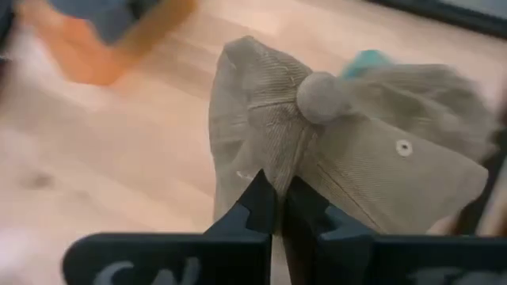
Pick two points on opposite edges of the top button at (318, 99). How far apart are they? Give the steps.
Actual size ≈ 1.6 cm
Opposite edges: (300, 111), (339, 87)
Size in pixels = √((339 − 300)² + (111 − 87)²) = 46 px
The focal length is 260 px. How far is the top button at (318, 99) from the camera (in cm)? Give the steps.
Depth = focal length × actual size ÷ size in pixels = 260 × 1.6 ÷ 46 = 9.0 cm
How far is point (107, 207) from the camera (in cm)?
46.2
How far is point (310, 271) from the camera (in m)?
0.069
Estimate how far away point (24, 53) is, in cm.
53.2
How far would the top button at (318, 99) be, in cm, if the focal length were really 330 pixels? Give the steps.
Depth = focal length × actual size ÷ size in pixels = 330 × 1.6 ÷ 46 = 11.5 cm
